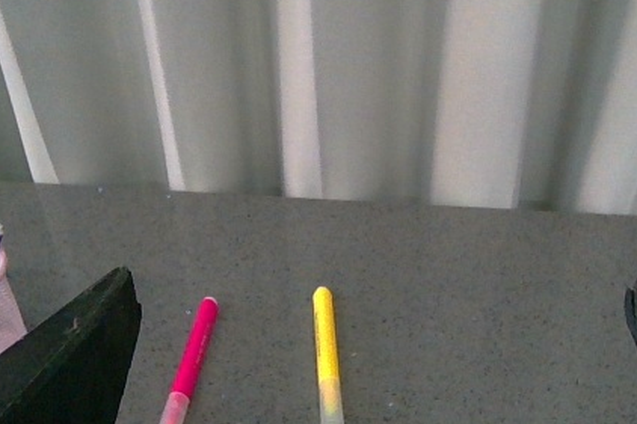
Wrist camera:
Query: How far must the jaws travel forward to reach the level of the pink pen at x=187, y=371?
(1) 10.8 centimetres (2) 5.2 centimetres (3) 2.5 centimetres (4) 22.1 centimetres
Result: (4) 22.1 centimetres
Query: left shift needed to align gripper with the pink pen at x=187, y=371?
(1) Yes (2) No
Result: (1) Yes
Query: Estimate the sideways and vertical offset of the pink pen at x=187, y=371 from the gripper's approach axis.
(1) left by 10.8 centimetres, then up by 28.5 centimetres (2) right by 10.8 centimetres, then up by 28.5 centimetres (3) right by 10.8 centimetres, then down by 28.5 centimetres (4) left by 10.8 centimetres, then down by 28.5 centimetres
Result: (4) left by 10.8 centimetres, then down by 28.5 centimetres
